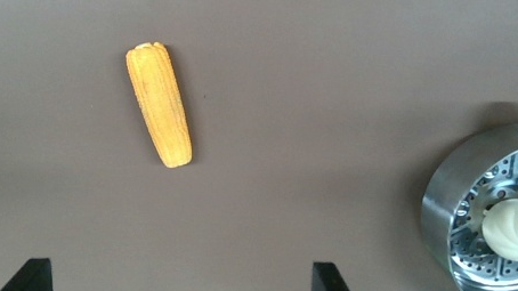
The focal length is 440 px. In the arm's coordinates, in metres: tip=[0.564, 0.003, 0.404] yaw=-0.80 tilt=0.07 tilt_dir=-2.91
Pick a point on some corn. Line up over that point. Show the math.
Corn: pixel (147, 61)
Where the gripper would land: (215, 101)
Error right in the picture ≈ -0.078 m
Error up in the picture ≈ 0.055 m
Picture right, in the arm's axes = (cos(yaw), sin(yaw)) = (cos(-0.80), sin(-0.80)) = (0.697, -0.717)
Picture up, in the arm's axes = (-sin(yaw), cos(yaw)) = (0.717, 0.697)
Move = error right · picture right + error up · picture up = -0.078 · (0.697, -0.717) + 0.055 · (0.717, 0.697) = (-0.015, 0.094) m
Target = tip + move = (0.564, 0.003) + (-0.015, 0.094) = (0.549, 0.097) m
Length of the move = √((-0.015)² + 0.094²) = 0.095 m
Lined up to begin with (within 0.02 m)? 0.095 ≥ 0.02, so no
